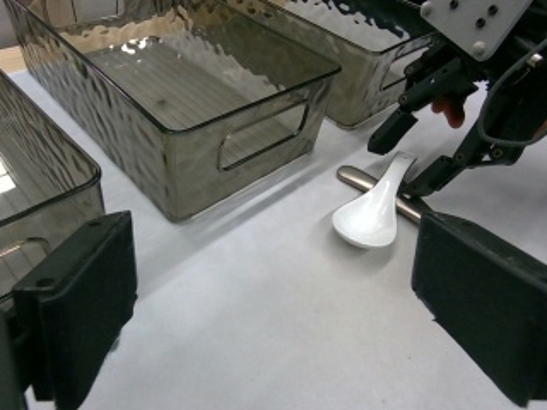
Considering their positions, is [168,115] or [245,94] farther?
[245,94]

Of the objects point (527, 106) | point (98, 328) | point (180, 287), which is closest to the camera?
point (98, 328)

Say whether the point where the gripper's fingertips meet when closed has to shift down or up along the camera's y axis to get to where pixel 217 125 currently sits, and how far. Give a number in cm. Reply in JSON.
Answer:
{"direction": "up", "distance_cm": 5.3}

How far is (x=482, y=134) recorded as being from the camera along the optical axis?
248mm

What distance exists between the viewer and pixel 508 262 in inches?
2.88

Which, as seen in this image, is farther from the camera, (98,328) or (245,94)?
(245,94)

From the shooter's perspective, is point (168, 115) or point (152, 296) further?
point (168, 115)

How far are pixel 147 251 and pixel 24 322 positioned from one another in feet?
0.569

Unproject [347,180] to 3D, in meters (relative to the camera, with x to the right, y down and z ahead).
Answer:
(0.059, -0.020, 0.304)

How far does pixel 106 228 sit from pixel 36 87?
32.8 centimetres

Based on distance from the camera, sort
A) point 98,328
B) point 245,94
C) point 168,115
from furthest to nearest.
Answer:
point 245,94, point 168,115, point 98,328

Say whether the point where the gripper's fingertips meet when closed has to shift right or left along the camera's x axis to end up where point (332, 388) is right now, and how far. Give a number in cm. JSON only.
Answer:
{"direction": "right", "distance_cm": 2.9}

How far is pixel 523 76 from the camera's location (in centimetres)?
23.2

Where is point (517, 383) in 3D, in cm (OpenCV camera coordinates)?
(4.5, 3.3, 7.2)

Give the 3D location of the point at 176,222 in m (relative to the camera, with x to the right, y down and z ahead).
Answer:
(-0.066, 0.012, 0.249)

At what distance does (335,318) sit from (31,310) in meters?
0.186

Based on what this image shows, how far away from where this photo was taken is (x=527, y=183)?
0.347m

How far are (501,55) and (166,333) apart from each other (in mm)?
252

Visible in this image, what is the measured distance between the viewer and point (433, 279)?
0.092 meters

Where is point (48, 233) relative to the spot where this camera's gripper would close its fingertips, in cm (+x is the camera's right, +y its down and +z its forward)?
(-10.1, 0.5, 4.4)

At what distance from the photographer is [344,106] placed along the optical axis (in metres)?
0.350

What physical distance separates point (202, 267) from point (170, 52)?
28.8 cm

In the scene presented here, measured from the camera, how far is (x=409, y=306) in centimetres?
23.5

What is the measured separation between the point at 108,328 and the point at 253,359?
0.133m

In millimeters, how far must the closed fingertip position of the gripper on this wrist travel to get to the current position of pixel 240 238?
139

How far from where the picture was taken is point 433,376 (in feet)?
0.680

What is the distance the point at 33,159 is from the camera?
0.833 ft
